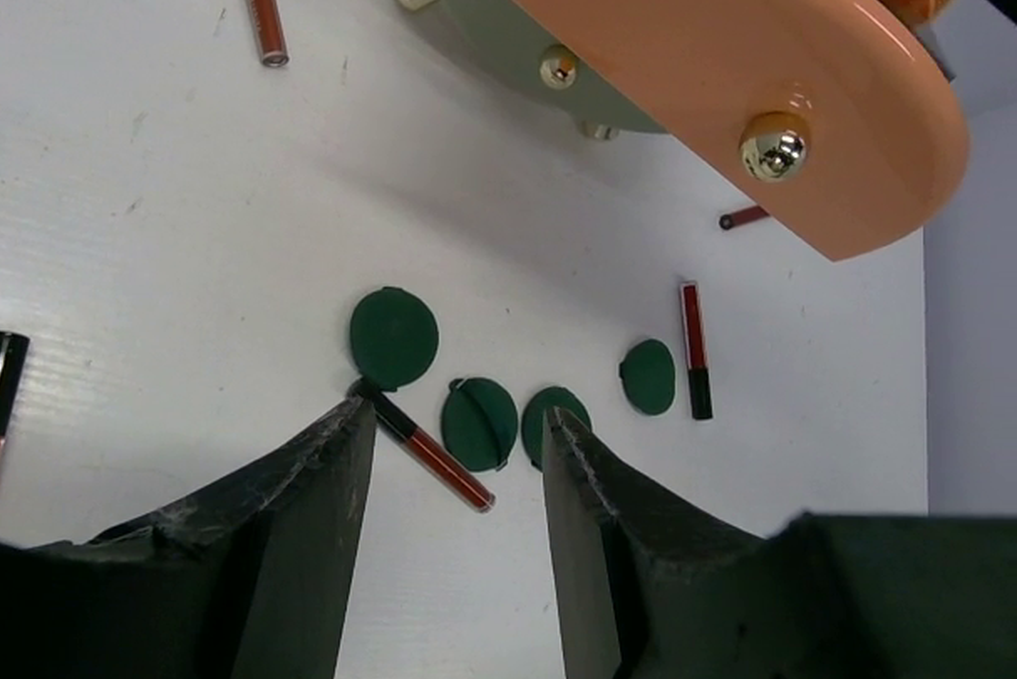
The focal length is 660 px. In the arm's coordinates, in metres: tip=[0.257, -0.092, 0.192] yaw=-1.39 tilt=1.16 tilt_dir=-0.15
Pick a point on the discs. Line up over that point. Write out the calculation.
Discs: pixel (456, 416)
Where the gripper would land: (223, 434)
Error right in the image ≈ 0.122 m
Error up in the image ≈ 0.013 m
Image right, in the arm's axes = (cos(yaw), sin(yaw)) = (cos(-1.39), sin(-1.39)) = (0.180, -0.984)
Image up, in the arm's axes = (-sin(yaw), cos(yaw)) = (0.984, 0.180)
Move = error right × image right + error up × image up = 0.122 × (0.180, -0.984) + 0.013 × (0.984, 0.180) = (0.035, -0.118) m
New position = tip + move = (0.257, -0.092) + (0.035, -0.118) = (0.292, -0.210) m
Length of the move = √(0.035² + (-0.118)²) = 0.123 m
Already lined up (within 0.02 m)? 0.123 ≥ 0.02, so no
